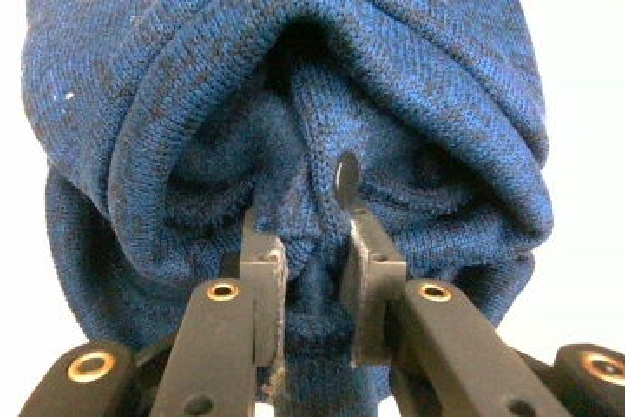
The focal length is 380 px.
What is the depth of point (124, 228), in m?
0.084
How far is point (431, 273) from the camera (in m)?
0.106
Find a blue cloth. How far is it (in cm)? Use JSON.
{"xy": [202, 99], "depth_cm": 7.3}
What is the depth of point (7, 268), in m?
0.169
